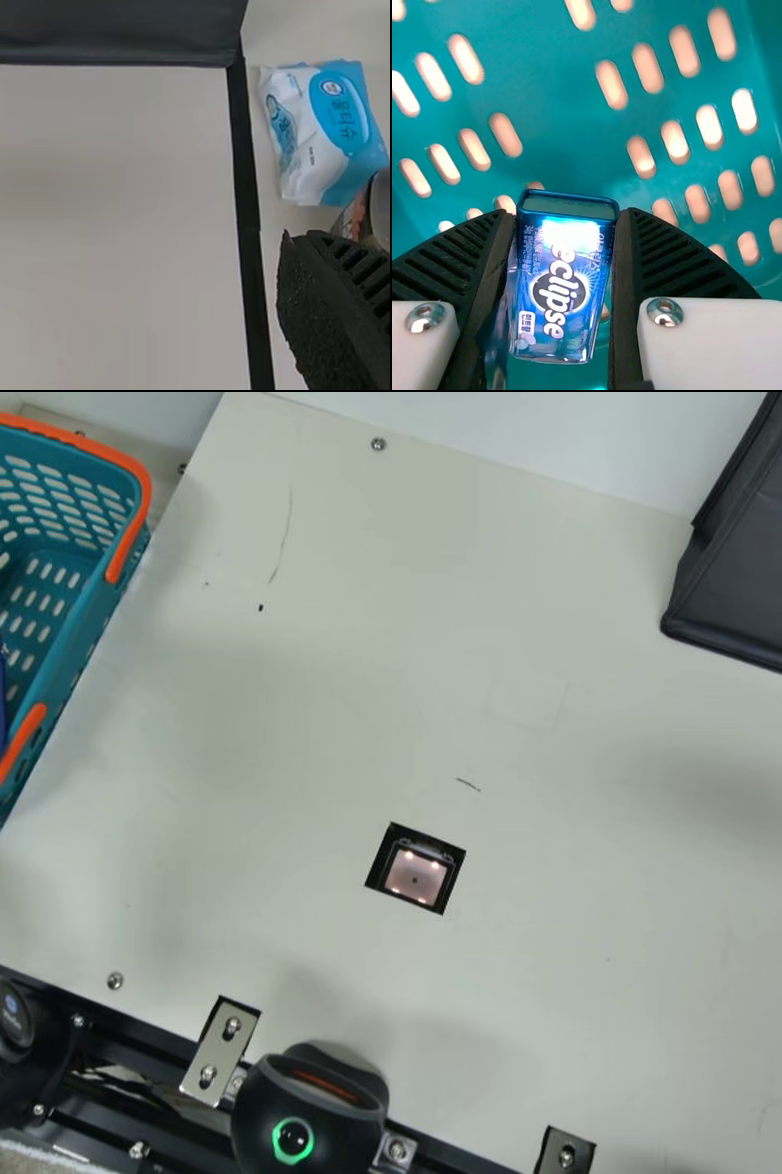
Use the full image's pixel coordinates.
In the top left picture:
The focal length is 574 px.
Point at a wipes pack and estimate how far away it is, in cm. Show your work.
Position in the image: (326, 131)
Edge pixels: (272, 144), (375, 122)
Span in pixels = √((375 − 272)² + (144 − 122)²) = 105 px
Actual span ≈ 8.3 cm
Depth = focal length × actual span / span in pixels = 574 × 8.3 / 105 = 45.4 cm
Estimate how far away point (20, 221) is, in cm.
46.9
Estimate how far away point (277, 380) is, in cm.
42.0
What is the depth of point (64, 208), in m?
0.475
